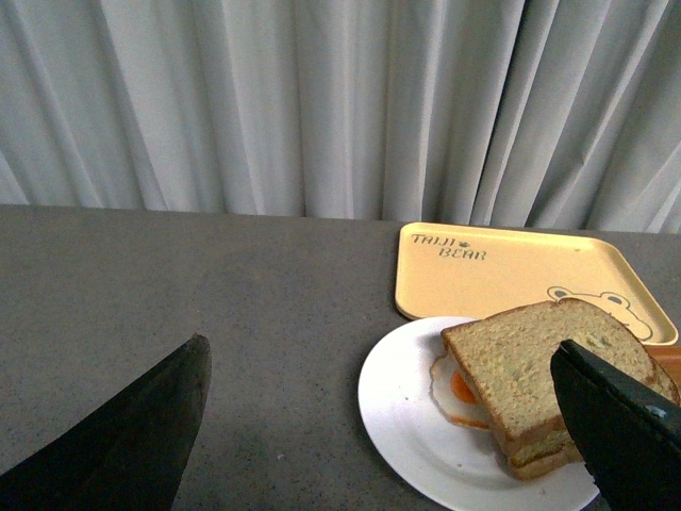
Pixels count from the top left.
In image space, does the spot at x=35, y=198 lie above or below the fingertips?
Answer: The spot at x=35, y=198 appears above the fingertips in the camera image.
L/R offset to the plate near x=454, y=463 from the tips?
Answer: 8.2 centimeters to the right to line up with the plate near x=454, y=463.
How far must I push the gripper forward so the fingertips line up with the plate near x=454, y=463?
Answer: 13.1 centimeters from the fingertips.
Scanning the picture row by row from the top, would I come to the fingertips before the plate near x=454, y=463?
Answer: Yes.
